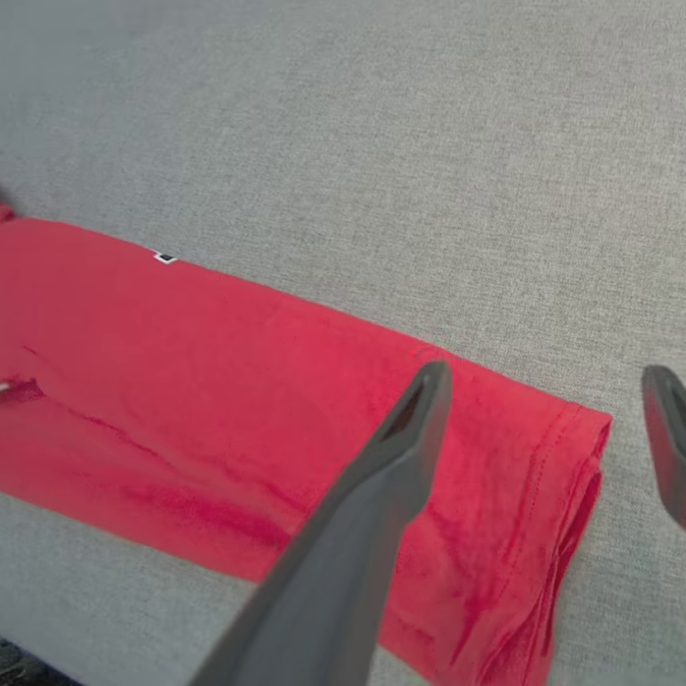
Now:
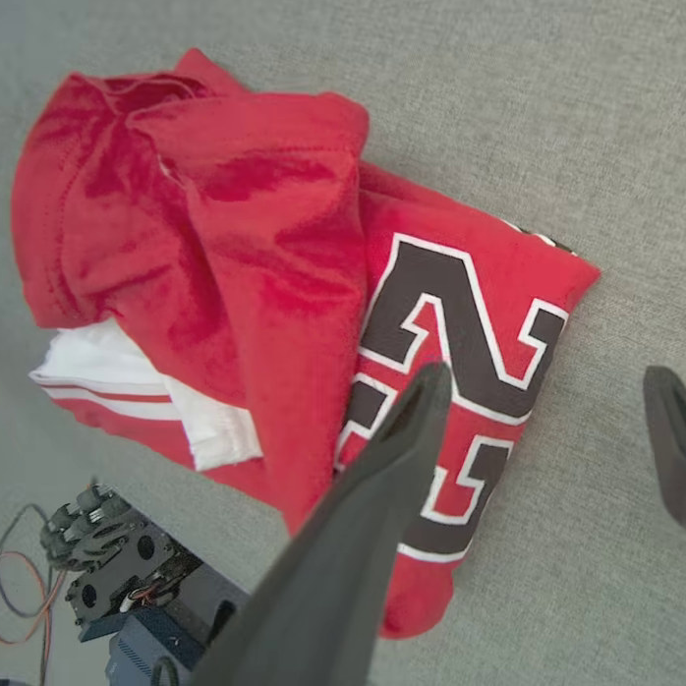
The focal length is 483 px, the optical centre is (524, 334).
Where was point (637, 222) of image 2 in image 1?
[410, 259]
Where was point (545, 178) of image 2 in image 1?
[345, 239]
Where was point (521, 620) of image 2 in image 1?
hidden
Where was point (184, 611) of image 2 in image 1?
out of view
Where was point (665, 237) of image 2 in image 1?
[430, 265]
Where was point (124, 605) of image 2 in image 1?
out of view
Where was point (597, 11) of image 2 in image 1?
[377, 135]
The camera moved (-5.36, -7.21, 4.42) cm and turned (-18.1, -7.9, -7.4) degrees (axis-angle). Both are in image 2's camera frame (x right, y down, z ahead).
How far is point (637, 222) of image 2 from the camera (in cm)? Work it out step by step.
Match in image 1: (410, 259)
Lens distortion: small
Without the rotation = (410, 259) rotated by (18.1, 7.9, 7.4) degrees = (492, 81)
Disparity in x = 492 − 637 = -145 px
Pixels from centre = 492 − 524 = -32 px
Depth = (focal length × move right − pixels from centre × move ahead) / disparity = (483 × (-5.36) − (-32) × 4.42) / (-145) = (-2588.88 − (-141.44)) / (-145) = -2447.44 / (-145) = 16.9 cm
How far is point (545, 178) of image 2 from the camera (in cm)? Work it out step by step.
Match in image 1: (345, 239)
Lens distortion: small
Without the rotation = (345, 239) rotated by (18.1, 7.9, 7.4) degrees = (425, 51)
Disparity in y = 51 − 178 = -127 px
Pixels from centre = 51 − 334 = -283 px
Depth = (focal length × move down − pixels from centre × move ahead) / disparity = (483 × (-7.21) − (-283) × 4.42) / (-127) = (-3482.43 − (-1250.86)) / (-127) = -2231.57 / (-127) = 17.6 cm
